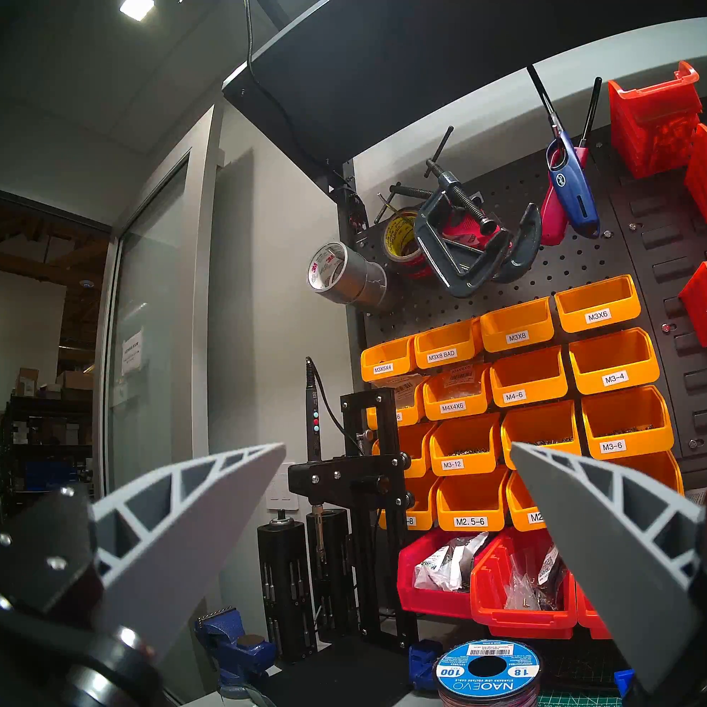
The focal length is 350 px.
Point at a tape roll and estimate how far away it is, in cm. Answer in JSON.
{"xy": [341, 276], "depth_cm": 51.4}
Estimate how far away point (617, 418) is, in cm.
40.8
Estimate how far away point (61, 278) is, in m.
3.923
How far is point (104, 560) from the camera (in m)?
0.046
